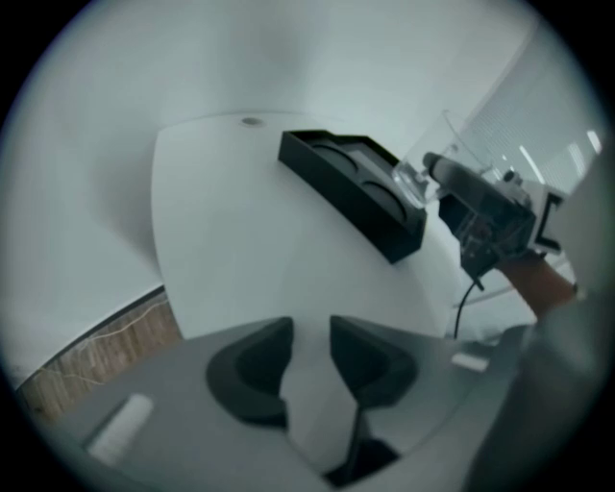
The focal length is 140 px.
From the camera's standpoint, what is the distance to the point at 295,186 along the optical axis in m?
0.18

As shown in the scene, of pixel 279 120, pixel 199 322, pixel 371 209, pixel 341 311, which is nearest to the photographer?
pixel 199 322

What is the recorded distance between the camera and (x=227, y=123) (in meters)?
0.22

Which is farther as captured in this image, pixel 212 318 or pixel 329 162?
pixel 329 162

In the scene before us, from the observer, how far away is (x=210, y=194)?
5.36 inches

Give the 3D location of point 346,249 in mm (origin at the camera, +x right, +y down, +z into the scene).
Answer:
(40, 4, 154)

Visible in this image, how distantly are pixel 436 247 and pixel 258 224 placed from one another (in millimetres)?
313

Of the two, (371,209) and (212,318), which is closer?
(212,318)

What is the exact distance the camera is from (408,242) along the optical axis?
0.471 feet

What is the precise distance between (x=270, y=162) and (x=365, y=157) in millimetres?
236

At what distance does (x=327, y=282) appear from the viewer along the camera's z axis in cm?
12.9

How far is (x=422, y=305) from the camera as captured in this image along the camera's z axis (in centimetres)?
15.1

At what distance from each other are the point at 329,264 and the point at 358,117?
0.65m

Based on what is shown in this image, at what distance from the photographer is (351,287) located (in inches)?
5.27

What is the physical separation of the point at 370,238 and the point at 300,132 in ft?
0.60

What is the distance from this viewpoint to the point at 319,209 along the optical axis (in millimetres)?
170

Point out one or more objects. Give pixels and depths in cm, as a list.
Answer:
- cup (423,175): 11.1 cm

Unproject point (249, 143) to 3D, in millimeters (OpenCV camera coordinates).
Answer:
(-99, -170, 201)
